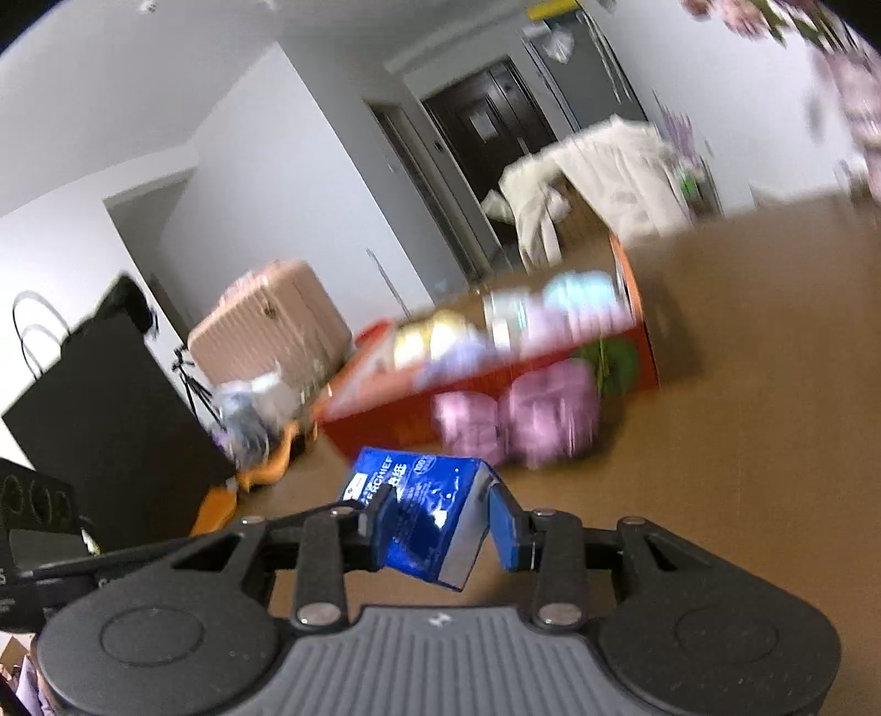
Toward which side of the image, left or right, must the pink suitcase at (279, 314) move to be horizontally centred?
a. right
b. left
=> a.
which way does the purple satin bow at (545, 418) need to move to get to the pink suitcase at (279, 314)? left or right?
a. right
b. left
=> b.
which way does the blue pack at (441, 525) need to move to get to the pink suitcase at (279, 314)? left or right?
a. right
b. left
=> b.
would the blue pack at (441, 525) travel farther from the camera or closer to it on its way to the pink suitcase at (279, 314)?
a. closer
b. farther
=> b.
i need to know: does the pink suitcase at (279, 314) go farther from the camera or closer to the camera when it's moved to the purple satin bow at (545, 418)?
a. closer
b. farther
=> a.
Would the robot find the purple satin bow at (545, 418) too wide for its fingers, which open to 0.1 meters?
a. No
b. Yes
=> a.
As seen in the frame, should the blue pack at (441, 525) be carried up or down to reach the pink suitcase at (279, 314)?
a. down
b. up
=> b.
